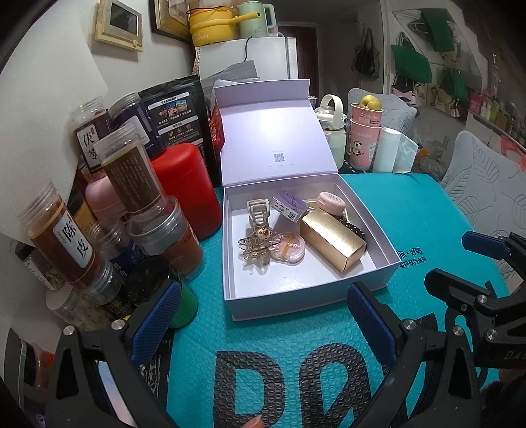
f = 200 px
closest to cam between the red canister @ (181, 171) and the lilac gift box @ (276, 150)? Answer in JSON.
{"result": "red canister"}
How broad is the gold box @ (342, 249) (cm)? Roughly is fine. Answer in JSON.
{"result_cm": 6}
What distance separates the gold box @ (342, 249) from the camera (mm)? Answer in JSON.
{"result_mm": 255}
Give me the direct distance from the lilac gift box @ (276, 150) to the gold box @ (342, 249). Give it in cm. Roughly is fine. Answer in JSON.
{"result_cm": 23}
